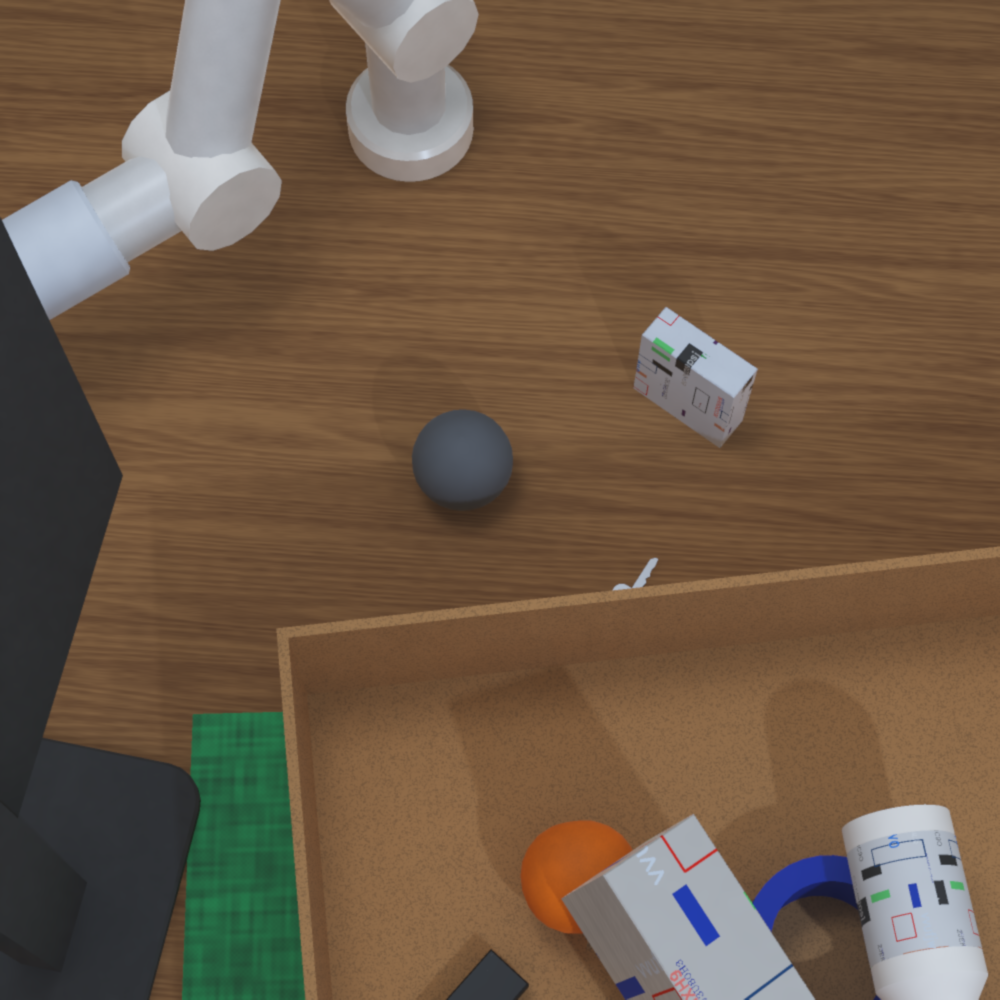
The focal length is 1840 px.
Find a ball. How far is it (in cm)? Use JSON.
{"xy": [462, 460], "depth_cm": 117.6}
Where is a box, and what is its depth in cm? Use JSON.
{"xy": [693, 377], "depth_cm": 119.1}
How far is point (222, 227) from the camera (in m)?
1.146
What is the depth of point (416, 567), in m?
1.216
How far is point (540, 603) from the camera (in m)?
1.079
